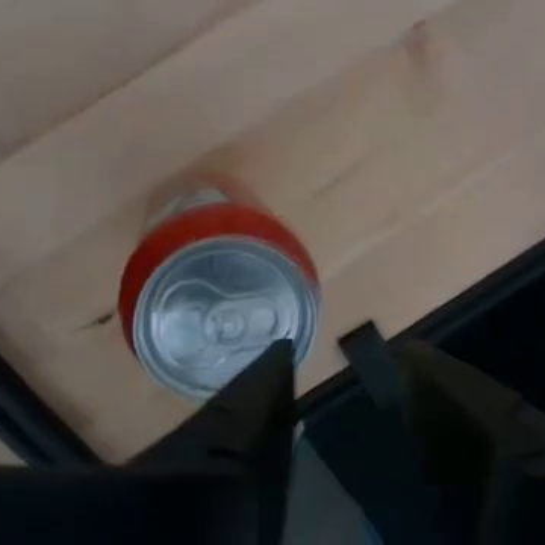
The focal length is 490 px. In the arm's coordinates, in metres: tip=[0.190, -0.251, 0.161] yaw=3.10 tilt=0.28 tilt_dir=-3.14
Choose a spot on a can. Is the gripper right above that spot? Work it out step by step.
Can: at (220, 282)
Going straight down, the gripper lands at: (290, 297)
Offset right in the image ≈ -0.021 m
Offset up in the image ≈ 0.006 m
Image right, in the arm's axes = (cos(yaw), sin(yaw)) = (cos(3.10), sin(3.10)) = (-0.999, 0.042)
Image up, in the arm's axes = (-sin(yaw), cos(yaw)) = (-0.042, -0.999)
Move = offset right × image right + offset up × image up = -0.021 × (-0.999, 0.042) + 0.006 × (-0.042, -0.999) = (0.021, -0.007) m
Goal = tip + move = (0.190, -0.251) + (0.021, -0.007) = (0.211, -0.258) m
Length of the move = √(0.021² + (-0.007)²) = 0.022 m
Lined up (within 0.02 m)? 0.022 ≥ 0.02, so no
